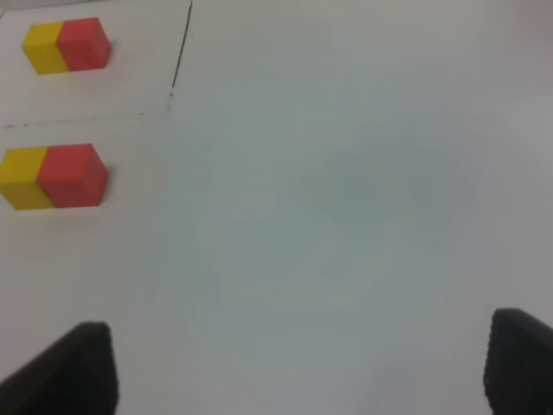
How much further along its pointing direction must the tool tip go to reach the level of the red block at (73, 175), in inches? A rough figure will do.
13 in.

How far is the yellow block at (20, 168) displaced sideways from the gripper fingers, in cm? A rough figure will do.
21 cm to the left.

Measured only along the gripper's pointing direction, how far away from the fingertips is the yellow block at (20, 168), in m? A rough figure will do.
0.34 m.

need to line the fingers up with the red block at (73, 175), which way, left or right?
Left.

